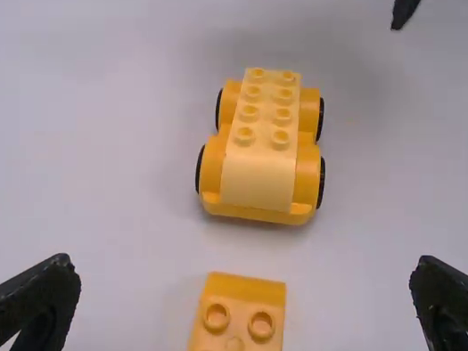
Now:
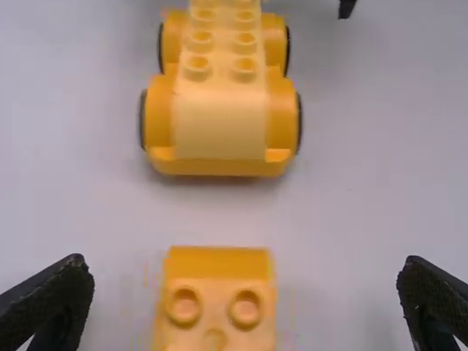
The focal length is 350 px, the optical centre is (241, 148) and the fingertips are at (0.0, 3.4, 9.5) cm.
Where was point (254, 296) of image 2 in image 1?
[268, 317]
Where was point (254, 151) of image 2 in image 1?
[281, 204]
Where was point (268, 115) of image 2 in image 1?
[295, 177]
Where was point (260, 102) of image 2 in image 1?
[290, 167]
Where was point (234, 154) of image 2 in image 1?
[265, 205]
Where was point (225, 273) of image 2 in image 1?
[249, 297]
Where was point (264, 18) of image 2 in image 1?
[302, 93]
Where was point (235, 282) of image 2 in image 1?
[256, 305]
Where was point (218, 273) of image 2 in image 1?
[244, 296]
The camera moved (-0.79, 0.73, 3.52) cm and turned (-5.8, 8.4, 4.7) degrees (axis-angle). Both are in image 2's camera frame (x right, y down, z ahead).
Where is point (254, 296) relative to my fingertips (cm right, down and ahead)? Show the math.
Same point in image 1: (268, 317)
Lens distortion: small
Corrected for the turn = (268, 317) rotated by (5.8, -8.4, -4.7) degrees = (228, 274)
Parallax in x = 228 - 254 = -26 px
Pixels from centre = 228 - 241 = -13 px
Depth = (focal length * move right - pixels from centre * move ahead) / parallax = (350 * (-0.79) - (-13) * 3.52) / (-26) = (-276.5 - (-45.76)) / (-26) = -230.74 / (-26) = 8.9 cm
Right of the camera = (x - centre x) * depth / focal length = (254 - 241) * 8.9 / 350 = 0.3 cm
Down from the camera = (y - centre y) * depth / focal length = (296 - 148) * 8.9 / 350 = 3.8 cm
Offset = (right, down, depth) - fingertips = (0.3, 3.8, 8.9) - (0.0, 3.4, 9.5) = (0.3, 0.4, -0.6) cm
Between the fingers? yes
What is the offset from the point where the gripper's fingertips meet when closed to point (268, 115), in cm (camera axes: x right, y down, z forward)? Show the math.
Same point in image 1: (295, 177)
Lens distortion: small
Corrected for the turn = (295, 177) rotated by (5.8, -8.4, -4.7) degrees = (244, 139)
Parallax in x = 244 - 268 = -24 px
Pixels from centre = 244 - 241 = 3 px
Depth = (focal length * move right - pixels from centre * move ahead) / parallax = (350 * (-0.79) - 3 * 3.52) / (-24) = (-276.5 - 10.56) / (-24) = -287.06 / (-24) = 12.0 cm
Right of the camera = (x - centre x) * depth / focal length = (268 - 241) * 12.0 / 350 = 0.9 cm
Down from the camera = (y - centre y) * depth / focal length = (115 - 148) * 12.0 / 350 = -1.1 cm
Offset = (right, down, depth) - fingertips = (0.9, -1.1, 12.0) - (0.0, 3.4, 9.5) = (0.9, -4.5, 2.5) cm
Between the fingers? no
